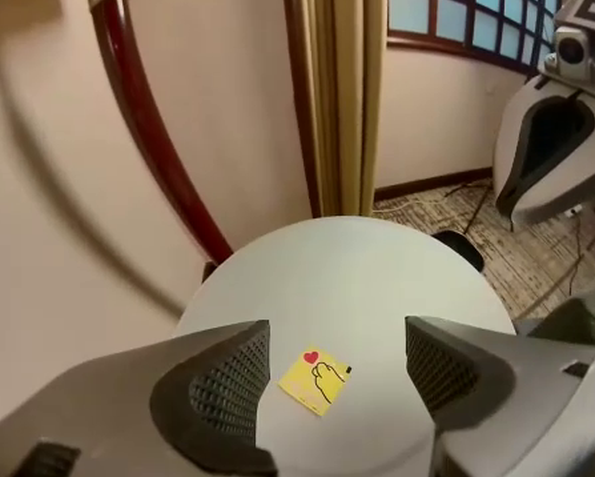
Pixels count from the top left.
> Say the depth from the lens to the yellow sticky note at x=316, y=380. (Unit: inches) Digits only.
7.8
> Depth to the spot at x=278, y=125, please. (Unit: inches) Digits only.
24.0
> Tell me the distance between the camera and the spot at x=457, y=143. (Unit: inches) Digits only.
38.5
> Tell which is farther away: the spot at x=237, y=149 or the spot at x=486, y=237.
spot at x=486, y=237
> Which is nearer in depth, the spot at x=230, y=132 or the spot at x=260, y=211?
spot at x=230, y=132
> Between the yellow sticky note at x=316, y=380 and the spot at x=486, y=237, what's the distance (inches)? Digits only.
50.1
